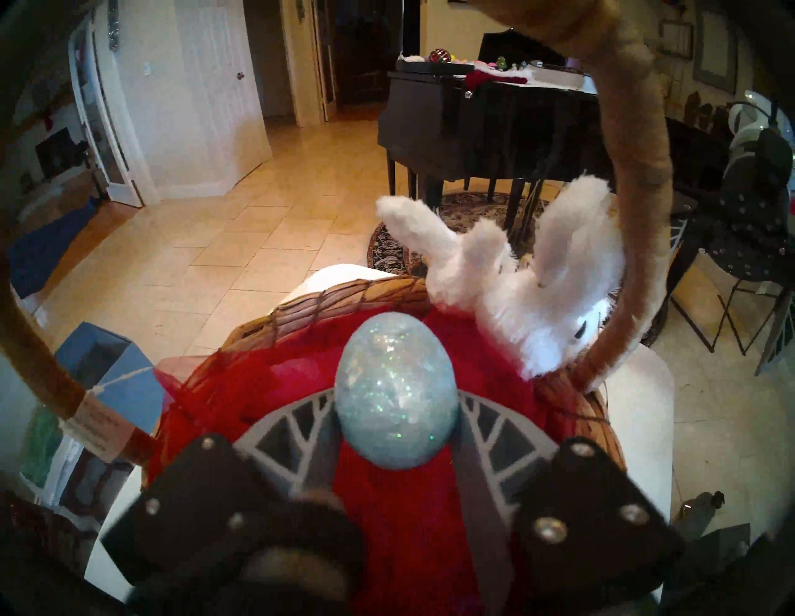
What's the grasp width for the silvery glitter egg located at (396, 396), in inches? approximately 1.6 inches
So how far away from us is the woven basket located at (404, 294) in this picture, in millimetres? approximately 200 millimetres
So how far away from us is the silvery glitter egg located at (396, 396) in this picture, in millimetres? approximately 91 millimetres
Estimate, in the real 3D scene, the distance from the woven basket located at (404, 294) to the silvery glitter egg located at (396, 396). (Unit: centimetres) approximately 11.5 centimetres
